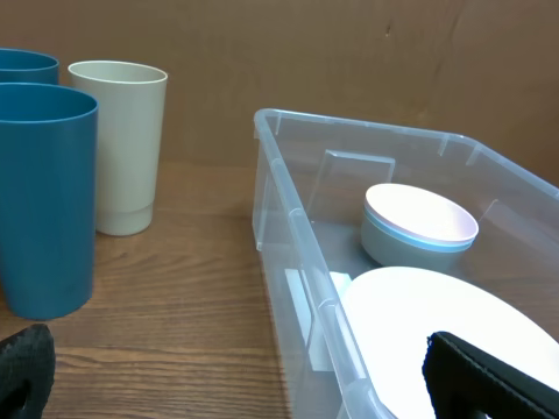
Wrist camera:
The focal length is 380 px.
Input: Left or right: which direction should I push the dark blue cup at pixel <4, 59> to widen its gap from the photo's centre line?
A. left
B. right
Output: A
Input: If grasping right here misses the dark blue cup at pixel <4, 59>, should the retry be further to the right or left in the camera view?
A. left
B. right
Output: A
